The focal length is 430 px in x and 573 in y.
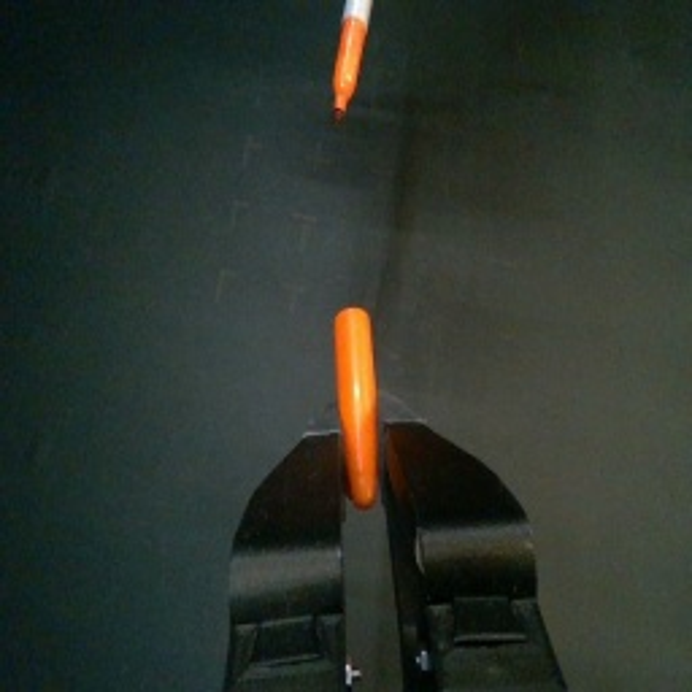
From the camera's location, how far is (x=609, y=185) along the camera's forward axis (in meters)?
0.305

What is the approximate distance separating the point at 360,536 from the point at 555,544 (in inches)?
4.49

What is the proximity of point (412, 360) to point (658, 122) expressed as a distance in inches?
9.55

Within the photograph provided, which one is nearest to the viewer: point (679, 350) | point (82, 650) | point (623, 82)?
point (82, 650)

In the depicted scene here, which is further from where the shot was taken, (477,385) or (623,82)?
(623,82)

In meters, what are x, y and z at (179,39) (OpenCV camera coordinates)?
(-0.131, -0.185, 0.332)

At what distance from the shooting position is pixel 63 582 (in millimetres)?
238

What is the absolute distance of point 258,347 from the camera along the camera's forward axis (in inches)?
10.73

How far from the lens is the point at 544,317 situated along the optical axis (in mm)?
280

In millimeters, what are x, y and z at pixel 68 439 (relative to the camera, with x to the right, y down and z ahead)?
(-169, 40, 256)

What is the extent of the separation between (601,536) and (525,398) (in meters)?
0.073

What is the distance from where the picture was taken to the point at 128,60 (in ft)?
1.073

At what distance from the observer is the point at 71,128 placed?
0.311 metres

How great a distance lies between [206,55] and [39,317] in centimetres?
19.0

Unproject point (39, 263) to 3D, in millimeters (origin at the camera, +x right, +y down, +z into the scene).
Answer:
(-208, -44, 284)

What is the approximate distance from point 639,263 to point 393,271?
0.564 feet

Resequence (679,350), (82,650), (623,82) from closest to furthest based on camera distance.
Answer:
(82,650) < (679,350) < (623,82)

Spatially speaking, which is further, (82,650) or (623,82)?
(623,82)

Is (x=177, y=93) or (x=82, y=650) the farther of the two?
(x=177, y=93)

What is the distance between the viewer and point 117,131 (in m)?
0.311

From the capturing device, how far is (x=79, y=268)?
0.283m

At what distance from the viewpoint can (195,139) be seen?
31.0 centimetres

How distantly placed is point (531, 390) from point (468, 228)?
0.304 ft
